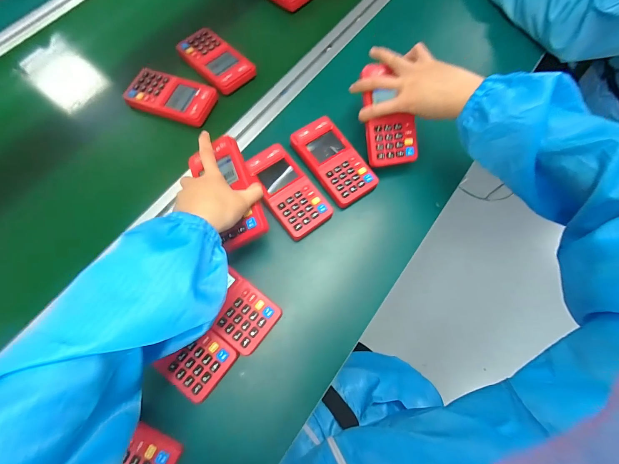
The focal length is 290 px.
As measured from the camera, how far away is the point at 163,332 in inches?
8.67

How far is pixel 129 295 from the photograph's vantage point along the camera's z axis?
0.215 metres

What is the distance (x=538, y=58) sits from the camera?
53.7cm

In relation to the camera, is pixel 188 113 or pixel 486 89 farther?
pixel 188 113

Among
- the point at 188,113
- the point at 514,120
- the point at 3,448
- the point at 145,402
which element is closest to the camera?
the point at 3,448

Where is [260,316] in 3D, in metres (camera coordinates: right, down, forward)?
(-0.060, 0.105, 0.364)

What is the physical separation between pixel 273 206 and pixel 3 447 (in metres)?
0.314

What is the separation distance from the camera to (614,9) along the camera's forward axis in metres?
0.452

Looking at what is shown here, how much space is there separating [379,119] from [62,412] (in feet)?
1.437

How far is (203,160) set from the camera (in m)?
0.338

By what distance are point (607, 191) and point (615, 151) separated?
3.6cm

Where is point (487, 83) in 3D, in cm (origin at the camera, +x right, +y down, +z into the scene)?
(19.8, -16.4, 32.6)

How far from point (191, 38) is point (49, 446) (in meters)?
0.566

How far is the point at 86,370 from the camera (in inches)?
7.78

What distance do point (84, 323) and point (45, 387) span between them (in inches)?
1.56

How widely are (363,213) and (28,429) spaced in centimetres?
46.5

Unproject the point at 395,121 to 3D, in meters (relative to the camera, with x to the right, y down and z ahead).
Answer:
(0.123, -0.157, 0.419)

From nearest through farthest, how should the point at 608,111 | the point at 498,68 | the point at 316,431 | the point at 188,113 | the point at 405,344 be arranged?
the point at 316,431 → the point at 188,113 → the point at 498,68 → the point at 608,111 → the point at 405,344

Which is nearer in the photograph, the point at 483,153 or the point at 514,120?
the point at 514,120

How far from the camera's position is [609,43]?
0.506 m

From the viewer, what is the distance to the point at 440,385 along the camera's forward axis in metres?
0.977

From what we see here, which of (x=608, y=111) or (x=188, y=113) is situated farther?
(x=608, y=111)

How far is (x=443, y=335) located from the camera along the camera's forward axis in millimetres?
986
